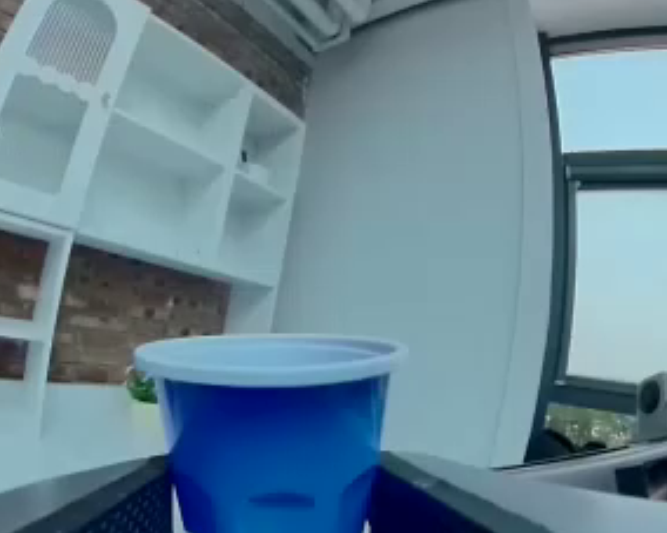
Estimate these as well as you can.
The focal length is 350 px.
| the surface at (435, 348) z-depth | 46.8 inches |
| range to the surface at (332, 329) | 55.1 inches |
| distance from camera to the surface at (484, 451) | 40.3 inches |
